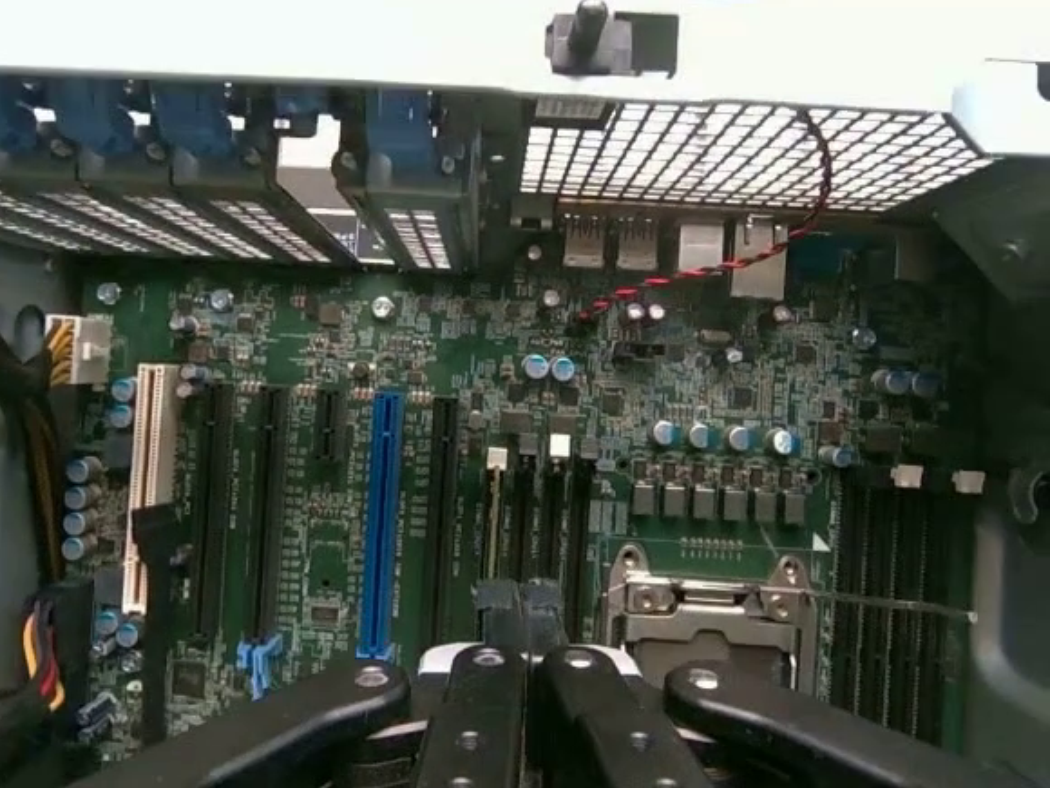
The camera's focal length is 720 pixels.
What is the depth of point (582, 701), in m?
0.089
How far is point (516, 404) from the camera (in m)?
0.254
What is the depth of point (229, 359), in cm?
25.7
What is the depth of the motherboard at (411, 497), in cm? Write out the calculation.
Actual span ≈ 30.9 cm
Edge pixels: (67, 503), (979, 489)
Span in pixels = √((979 − 67)² + (503 − 489)²) = 912 px
Distance = focal length × actual span ÷ span in pixels = 720 × 30.9 ÷ 912 = 24.4 cm
